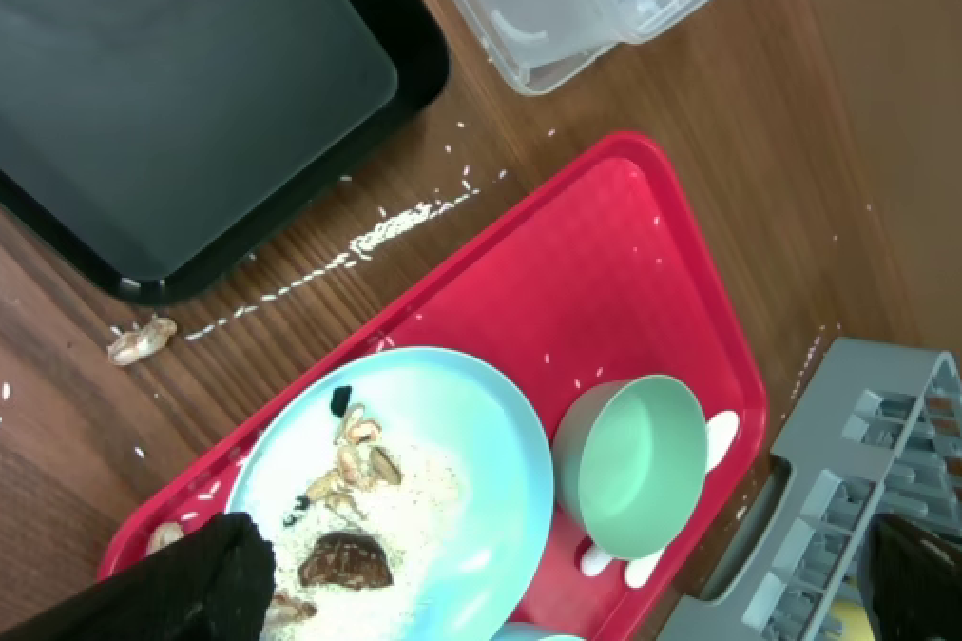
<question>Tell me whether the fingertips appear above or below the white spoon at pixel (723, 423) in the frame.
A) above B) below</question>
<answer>B</answer>
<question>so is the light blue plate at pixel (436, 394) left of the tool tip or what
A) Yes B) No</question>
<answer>A</answer>
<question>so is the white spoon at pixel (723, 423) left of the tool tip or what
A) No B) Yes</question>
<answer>A</answer>
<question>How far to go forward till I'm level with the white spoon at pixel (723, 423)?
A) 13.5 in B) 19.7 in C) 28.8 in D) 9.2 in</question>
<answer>A</answer>
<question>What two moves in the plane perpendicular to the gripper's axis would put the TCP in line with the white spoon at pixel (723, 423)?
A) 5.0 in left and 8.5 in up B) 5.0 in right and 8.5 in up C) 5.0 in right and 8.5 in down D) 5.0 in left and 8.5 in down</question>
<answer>C</answer>
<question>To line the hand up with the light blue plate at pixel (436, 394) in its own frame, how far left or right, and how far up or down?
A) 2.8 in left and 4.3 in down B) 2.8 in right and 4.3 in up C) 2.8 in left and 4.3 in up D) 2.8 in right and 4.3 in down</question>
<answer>A</answer>
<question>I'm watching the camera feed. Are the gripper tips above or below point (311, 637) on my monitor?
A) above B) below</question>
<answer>A</answer>
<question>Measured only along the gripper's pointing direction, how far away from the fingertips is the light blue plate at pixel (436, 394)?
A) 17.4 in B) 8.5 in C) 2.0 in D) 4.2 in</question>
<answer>B</answer>
